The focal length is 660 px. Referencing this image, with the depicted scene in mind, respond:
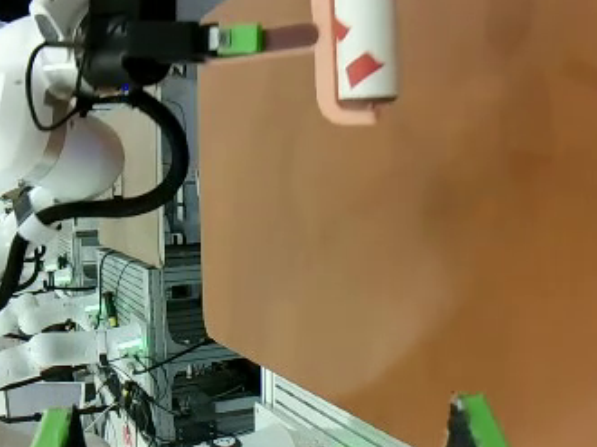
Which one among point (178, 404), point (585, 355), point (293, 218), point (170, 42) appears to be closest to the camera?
point (585, 355)

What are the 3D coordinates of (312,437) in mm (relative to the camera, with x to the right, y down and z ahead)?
(24, 351, 1040)

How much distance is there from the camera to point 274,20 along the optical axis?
0.902m

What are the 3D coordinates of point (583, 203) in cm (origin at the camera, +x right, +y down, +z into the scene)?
(21.0, -1.6, 45.3)

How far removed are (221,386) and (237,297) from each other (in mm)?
1404

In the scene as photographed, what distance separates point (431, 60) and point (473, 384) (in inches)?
11.94

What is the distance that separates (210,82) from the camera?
3.745 ft

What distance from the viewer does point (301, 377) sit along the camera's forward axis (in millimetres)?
877

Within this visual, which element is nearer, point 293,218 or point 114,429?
point 293,218

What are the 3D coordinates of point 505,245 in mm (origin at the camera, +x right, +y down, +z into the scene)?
(173, 17, 529)

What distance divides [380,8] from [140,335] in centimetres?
184.3

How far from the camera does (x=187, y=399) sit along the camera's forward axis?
221.9cm

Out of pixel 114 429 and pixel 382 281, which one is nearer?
pixel 382 281

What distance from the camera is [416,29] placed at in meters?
0.617

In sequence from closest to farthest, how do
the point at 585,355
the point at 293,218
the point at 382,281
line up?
the point at 585,355 → the point at 382,281 → the point at 293,218

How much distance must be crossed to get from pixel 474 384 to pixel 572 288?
0.146 meters

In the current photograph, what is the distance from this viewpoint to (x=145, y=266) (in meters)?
2.121

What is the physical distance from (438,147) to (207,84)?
2.135 feet

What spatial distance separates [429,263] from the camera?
0.623 metres

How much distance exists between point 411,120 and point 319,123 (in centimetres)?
18.5

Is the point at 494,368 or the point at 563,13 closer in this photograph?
the point at 563,13

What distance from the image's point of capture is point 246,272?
3.355ft

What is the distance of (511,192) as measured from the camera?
520 mm
